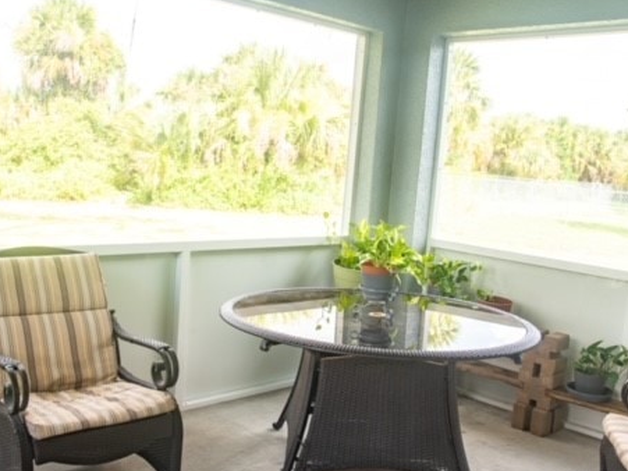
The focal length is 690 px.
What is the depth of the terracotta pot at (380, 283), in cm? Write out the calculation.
Edge pixels: (371, 263), (371, 300)
Actual size ≈ 17.7 cm
Apparent size = 300 - 263 = 37 px
Depth = focal length · actual size / apparent size = 690 · 17.7 / 37 = 330.1 cm
